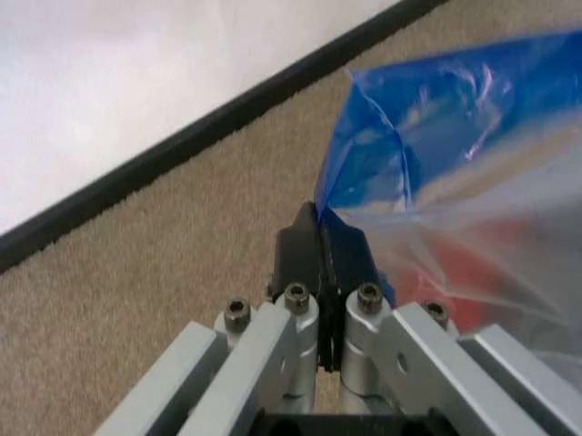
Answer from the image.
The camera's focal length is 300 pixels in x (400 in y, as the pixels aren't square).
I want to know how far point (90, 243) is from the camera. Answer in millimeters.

404 mm

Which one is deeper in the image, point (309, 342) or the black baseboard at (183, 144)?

the black baseboard at (183, 144)

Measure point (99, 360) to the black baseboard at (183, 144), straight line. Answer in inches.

9.3 in

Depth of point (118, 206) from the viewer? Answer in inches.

16.4 in

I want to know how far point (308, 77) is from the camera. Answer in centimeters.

45.9 cm

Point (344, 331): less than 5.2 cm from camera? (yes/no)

no

